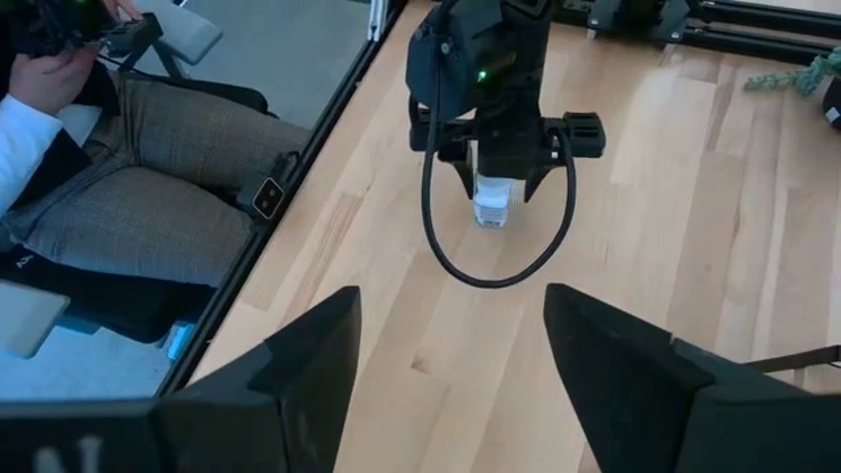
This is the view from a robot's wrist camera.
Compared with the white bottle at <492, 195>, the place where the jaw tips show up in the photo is lower.
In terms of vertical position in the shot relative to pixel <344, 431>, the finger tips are further up.
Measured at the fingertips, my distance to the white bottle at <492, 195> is 0.363 metres.
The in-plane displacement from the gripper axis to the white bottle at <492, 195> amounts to 0.065 metres right and 0.065 metres down.
